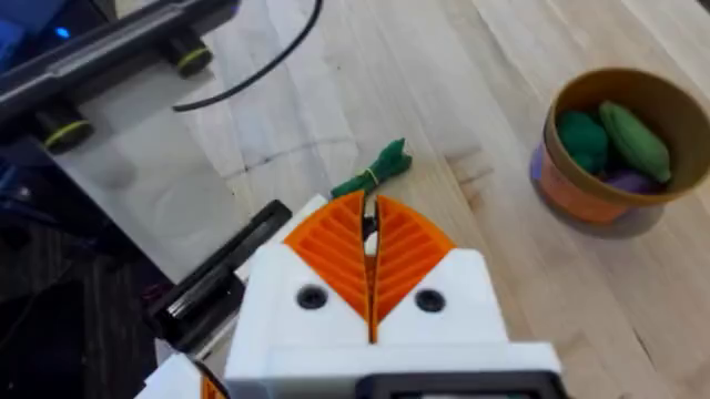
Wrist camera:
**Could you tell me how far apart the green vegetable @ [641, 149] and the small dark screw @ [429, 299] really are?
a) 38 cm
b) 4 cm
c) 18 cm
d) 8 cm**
a) 38 cm

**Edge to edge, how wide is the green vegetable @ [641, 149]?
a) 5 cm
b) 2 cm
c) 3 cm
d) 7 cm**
c) 3 cm

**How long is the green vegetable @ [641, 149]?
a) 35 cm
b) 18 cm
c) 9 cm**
c) 9 cm

